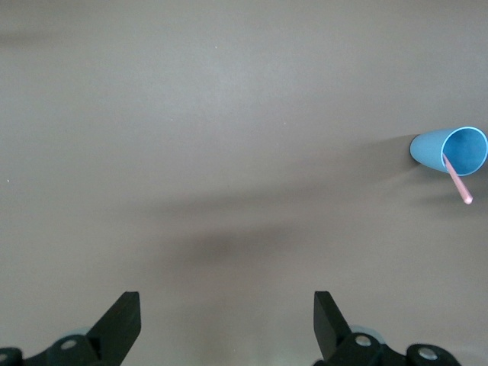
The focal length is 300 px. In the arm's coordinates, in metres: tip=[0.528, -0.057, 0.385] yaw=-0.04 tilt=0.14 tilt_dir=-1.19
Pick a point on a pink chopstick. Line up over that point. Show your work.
Pink chopstick: pixel (463, 191)
Going straight down, the gripper lands at: (228, 176)
Error right in the image ~ 0.308 m
Error up in the image ~ 0.003 m
Image right, in the arm's axes = (cos(yaw), sin(yaw)) = (cos(-0.04), sin(-0.04)) = (0.999, -0.040)
Image up, in the arm's axes = (-sin(yaw), cos(yaw)) = (0.040, 0.999)
Move = error right * image right + error up * image up = 0.308 * (0.999, -0.040) + 0.003 * (0.040, 0.999) = (0.308, -0.009) m
Goal = tip + move = (0.528, -0.057) + (0.308, -0.009) = (0.836, -0.066) m
Length of the move = sqrt(0.308**2 + (-0.009)**2) = 0.308 m
Lined up to begin with (within 0.02 m)? 0.308 >= 0.02, so no
